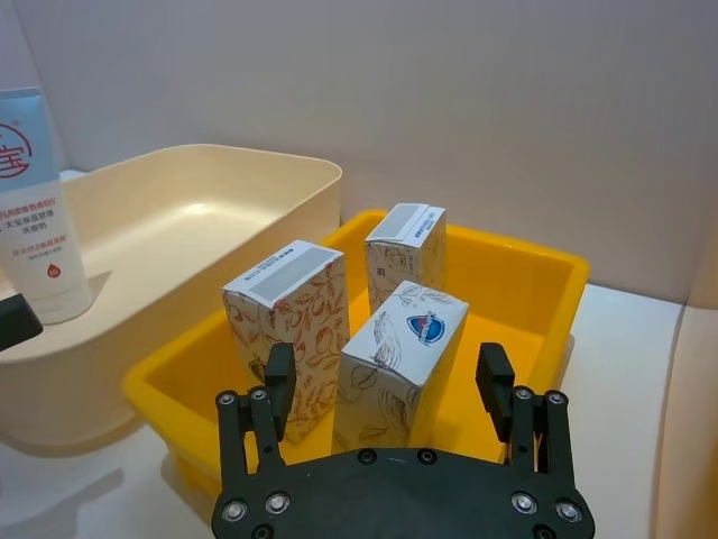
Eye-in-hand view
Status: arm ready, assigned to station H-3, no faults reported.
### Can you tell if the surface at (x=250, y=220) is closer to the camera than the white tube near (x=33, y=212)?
No.

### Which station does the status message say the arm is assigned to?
The arm is assigned to station H-3.

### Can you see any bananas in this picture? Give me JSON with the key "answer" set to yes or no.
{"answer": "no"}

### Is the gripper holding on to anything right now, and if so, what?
Nothing, its jaws are open

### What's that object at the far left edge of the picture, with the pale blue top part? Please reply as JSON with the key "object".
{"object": "white and pale blue squeeze tube with red print"}

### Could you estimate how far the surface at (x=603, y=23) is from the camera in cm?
About 31.4cm.

